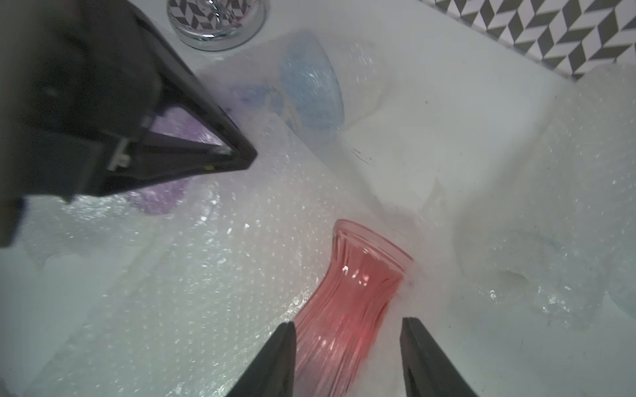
lateral correction for the wrap @ (193, 275)	Left 5.9 inches.
the wrap @ (193, 275) approach depth from the gripper tips	4.8 inches.
